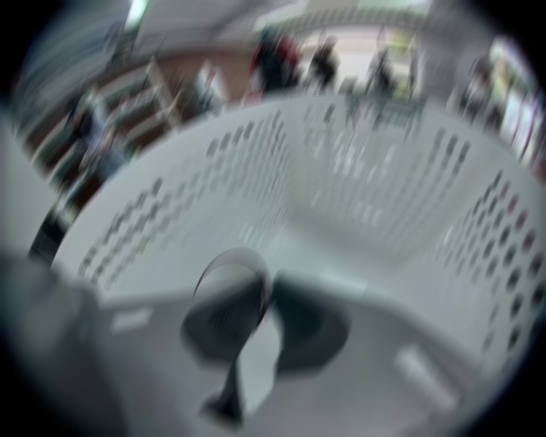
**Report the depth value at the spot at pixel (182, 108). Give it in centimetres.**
It's 183 centimeters away.

